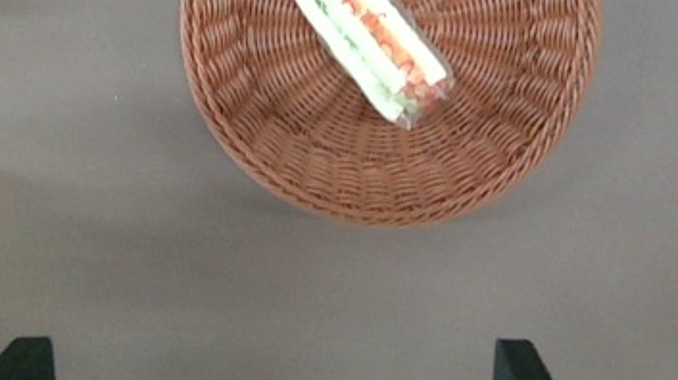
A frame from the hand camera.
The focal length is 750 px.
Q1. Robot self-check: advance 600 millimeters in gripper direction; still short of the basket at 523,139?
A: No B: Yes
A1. A: No

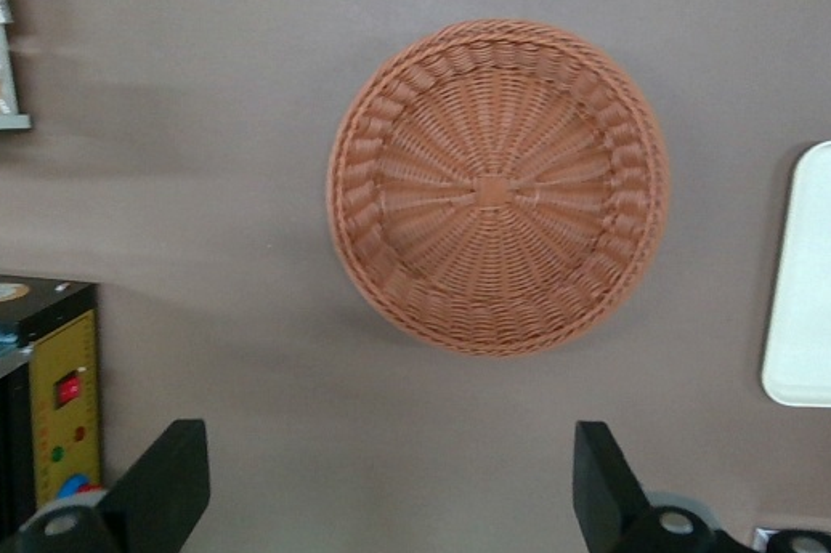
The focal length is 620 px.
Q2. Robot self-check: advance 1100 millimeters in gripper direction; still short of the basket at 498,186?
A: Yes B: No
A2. B: No

